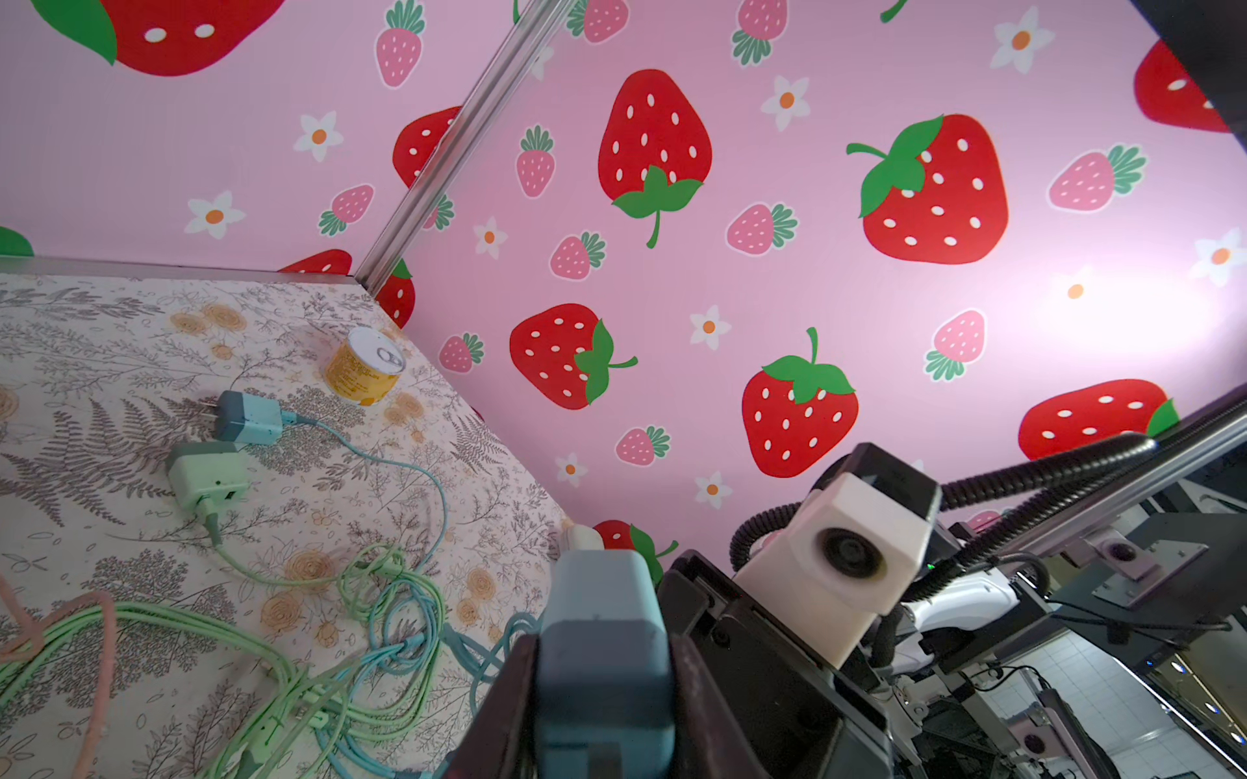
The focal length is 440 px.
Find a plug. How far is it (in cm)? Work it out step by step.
Location: (253, 417)
Edge pixels: (251, 442), (259, 396)
Size in the image = √((259 − 251)² + (442 − 396)²) = 47 px
Physical size ≈ 4.4 cm
Distance from the camera = focal length × physical size ÷ size in the image = 440 × 4.4 ÷ 47 = 41.2 cm
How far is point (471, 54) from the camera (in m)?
0.619
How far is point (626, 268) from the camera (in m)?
0.697
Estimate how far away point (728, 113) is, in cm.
61.7
